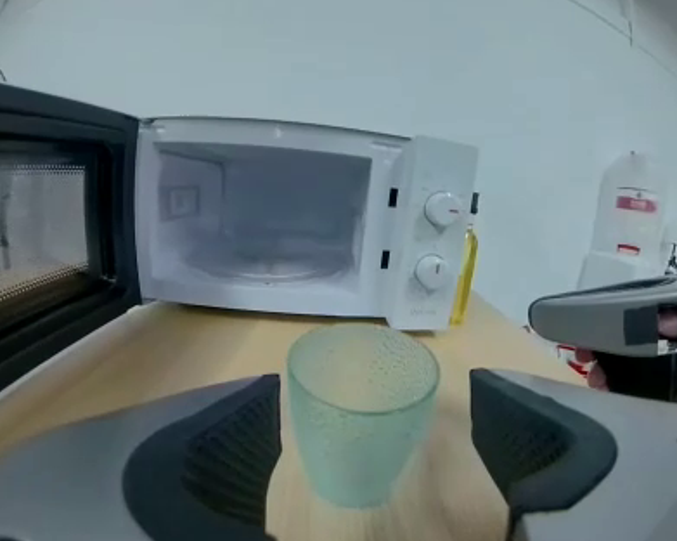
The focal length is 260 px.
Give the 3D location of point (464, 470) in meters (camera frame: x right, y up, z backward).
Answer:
(0.086, -0.148, -0.152)

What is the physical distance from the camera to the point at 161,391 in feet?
0.672

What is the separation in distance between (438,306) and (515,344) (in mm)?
135

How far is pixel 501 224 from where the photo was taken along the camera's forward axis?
928 millimetres

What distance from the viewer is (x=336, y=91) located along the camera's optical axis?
0.818 metres

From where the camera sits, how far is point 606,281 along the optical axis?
0.813 metres

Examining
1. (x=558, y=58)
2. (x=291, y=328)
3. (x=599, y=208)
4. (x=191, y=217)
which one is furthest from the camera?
(x=599, y=208)

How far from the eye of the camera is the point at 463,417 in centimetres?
20.1

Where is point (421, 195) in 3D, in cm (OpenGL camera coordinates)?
(9.0, 8.3, -26.9)

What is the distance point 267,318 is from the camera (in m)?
0.353

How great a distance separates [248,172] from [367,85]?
24.18 inches

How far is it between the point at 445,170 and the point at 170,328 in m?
0.377

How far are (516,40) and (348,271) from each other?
1256 mm

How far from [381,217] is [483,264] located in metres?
0.862

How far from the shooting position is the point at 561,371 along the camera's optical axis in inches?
9.53

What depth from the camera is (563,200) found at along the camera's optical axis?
2.908 ft

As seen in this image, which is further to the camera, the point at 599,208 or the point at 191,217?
the point at 599,208

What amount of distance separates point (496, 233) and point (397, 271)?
0.868m

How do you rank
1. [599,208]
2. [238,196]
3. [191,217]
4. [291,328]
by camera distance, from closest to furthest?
[291,328] → [191,217] → [238,196] → [599,208]

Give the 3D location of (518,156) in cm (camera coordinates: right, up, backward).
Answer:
(72.7, 46.1, -85.2)

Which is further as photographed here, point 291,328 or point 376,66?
point 376,66

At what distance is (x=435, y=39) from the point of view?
742 millimetres

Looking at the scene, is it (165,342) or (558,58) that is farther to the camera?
(558,58)
